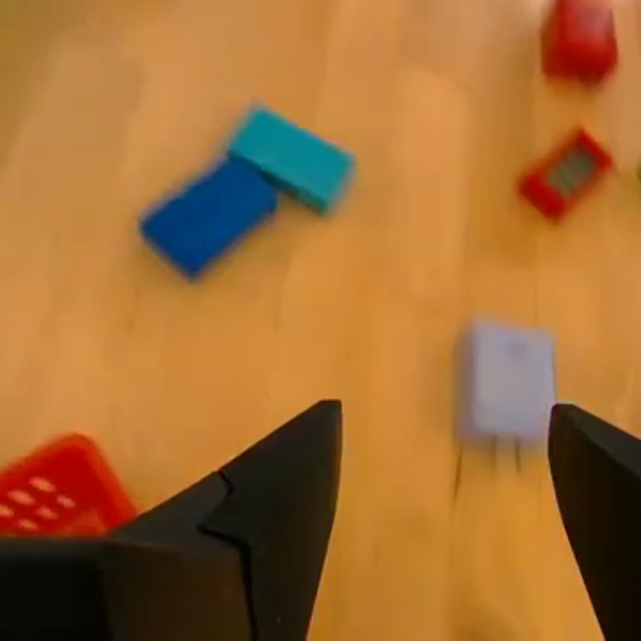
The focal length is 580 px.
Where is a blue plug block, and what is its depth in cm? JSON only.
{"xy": [228, 202], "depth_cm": 28.1}
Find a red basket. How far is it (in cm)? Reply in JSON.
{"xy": [54, 495], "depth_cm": 20.7}
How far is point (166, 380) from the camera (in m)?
0.258
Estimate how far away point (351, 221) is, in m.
0.315
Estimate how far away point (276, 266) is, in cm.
29.3
